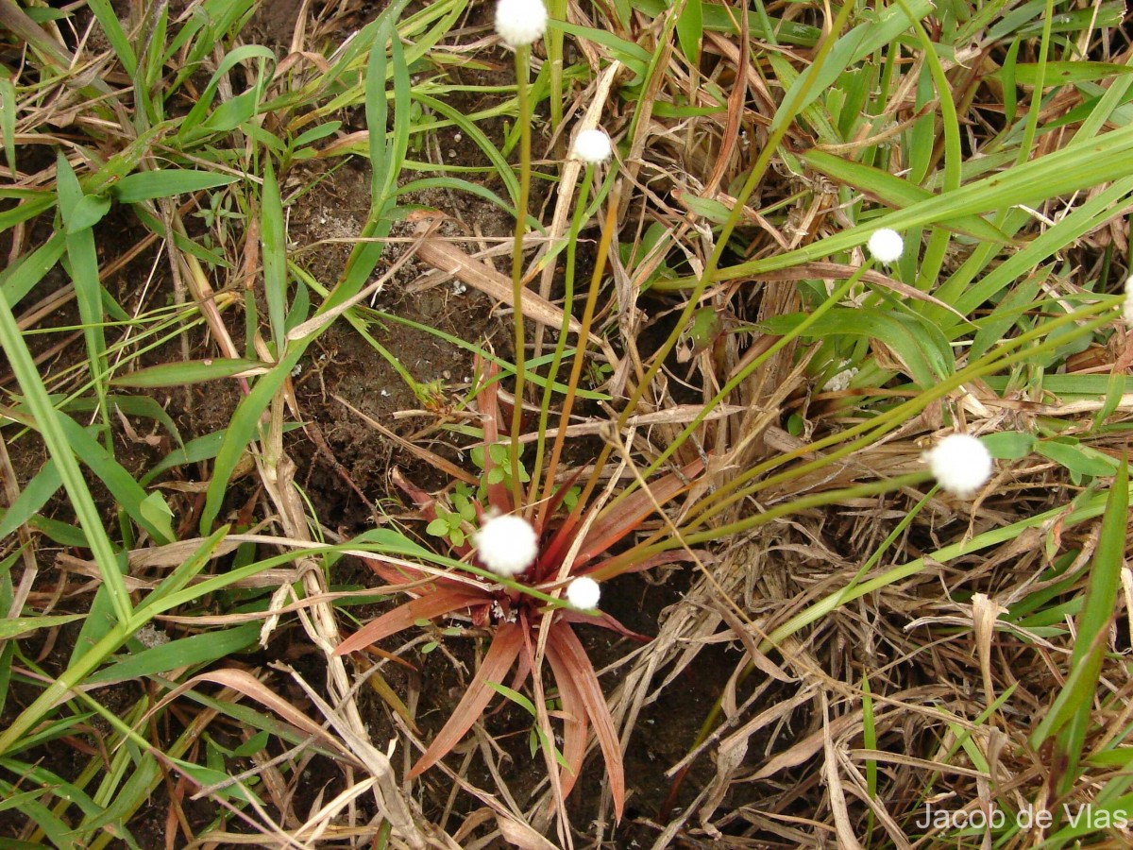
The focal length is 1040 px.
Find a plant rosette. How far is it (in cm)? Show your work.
Location: (526, 597)
Endpoints: (495, 369), (563, 794)
Apparent size = sqrt((563 - 495)**2 + (794 - 369)**2) = 430 px
Real size ~ 9.8 cm
Depth = focal length * real size / apparent size = 1040 * 9.8 / 430 = 23.7 cm
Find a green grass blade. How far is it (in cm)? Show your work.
Location: (273, 254)
Endpoints: (266, 154), (278, 353)
Apparent size = sqrt((278 - 266)**2 + (353 - 154)**2) = 199 px
Real size ~ 4.5 cm
Depth = focal length * real size / apparent size = 1040 * 4.5 / 199 = 23.5 cm
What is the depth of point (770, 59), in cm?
25.9
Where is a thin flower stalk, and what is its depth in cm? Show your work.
Location: (517, 270)
Endpoints: (517, 504), (525, 45)
Apparent size = sqrt((525 - 517)**2 + (504 - 45)**2) = 459 px
Real size ~ 8.0 cm
Depth = focal length * real size / apparent size = 1040 * 8.0 / 459 = 18.1 cm
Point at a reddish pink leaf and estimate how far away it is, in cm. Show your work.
Location: (593, 705)
Endpoints: (561, 621), (619, 818)
Apparent size = sqrt((619 - 561)**2 + (818 - 621)**2) = 205 px
Real size ~ 4.7 cm
Depth = focal length * real size / apparent size = 1040 * 4.7 / 205 = 23.8 cm
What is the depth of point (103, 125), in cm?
25.8
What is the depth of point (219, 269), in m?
0.26
